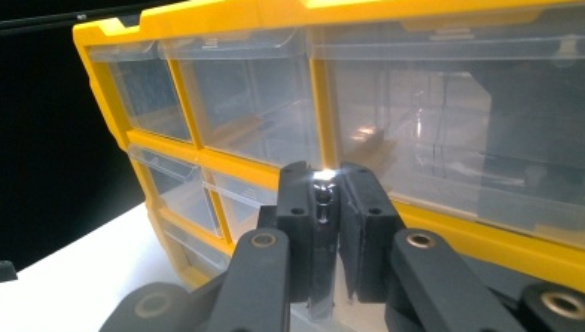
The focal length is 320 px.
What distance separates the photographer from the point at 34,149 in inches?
41.06

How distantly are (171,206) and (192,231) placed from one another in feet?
0.14

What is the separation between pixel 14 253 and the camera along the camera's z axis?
1.05 metres

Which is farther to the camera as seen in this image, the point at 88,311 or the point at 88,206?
the point at 88,206

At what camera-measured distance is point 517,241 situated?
123 mm

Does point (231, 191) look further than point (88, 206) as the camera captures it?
No

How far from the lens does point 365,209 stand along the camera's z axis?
8.0cm

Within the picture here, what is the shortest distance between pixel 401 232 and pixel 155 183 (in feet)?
1.09

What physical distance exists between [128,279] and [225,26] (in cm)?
40.9

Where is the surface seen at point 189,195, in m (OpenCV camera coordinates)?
(-0.098, 0.029, 0.311)

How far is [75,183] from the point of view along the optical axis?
1141mm

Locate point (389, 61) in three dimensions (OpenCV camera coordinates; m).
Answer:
(0.039, -0.042, 0.131)

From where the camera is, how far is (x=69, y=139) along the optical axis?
1.11 meters

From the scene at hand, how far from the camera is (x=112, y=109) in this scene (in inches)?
12.43

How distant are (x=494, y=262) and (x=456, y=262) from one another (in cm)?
7.8

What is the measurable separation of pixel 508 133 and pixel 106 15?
4.487 ft

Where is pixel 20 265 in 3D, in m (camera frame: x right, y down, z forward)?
(-0.893, 0.328, 1.060)

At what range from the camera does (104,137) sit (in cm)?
118.9

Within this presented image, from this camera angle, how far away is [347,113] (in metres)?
0.15

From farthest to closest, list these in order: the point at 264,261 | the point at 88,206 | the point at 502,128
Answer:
the point at 88,206 → the point at 502,128 → the point at 264,261

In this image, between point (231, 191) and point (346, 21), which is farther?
point (231, 191)

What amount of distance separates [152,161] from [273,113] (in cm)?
16.2

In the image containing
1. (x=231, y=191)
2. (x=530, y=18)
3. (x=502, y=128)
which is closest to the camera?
(x=530, y=18)
